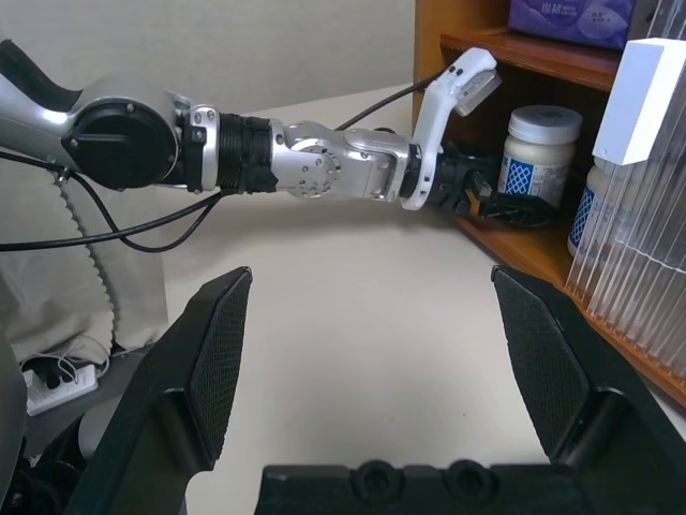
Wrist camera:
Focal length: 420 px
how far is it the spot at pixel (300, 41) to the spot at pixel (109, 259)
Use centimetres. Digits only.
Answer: 68.1
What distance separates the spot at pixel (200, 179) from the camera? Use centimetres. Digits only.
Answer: 30.1
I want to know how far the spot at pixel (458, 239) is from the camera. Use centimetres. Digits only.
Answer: 39.7
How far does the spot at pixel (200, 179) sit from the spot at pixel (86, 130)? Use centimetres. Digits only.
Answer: 7.6
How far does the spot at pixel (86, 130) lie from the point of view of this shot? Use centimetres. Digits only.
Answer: 25.1
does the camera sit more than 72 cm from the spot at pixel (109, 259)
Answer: Yes
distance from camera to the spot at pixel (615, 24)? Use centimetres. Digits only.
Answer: 25.4
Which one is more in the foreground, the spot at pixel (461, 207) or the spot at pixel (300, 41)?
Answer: spot at pixel (461, 207)
